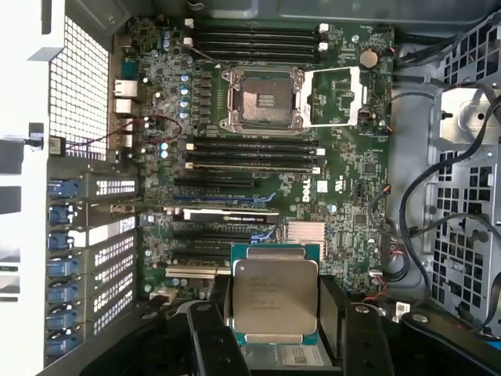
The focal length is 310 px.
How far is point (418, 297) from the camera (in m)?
0.36
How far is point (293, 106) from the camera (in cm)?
34.9
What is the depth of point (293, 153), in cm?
35.1
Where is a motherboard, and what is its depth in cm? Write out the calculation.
Location: (261, 144)
Opposite edges: (132, 157), (387, 162)
Size in pixels = √((387 − 132)² + (162 − 157)²) = 255 px
Real size ≈ 29.4 cm
Depth = focal length × real size ÷ size in pixels = 310 × 29.4 ÷ 255 = 35.7 cm
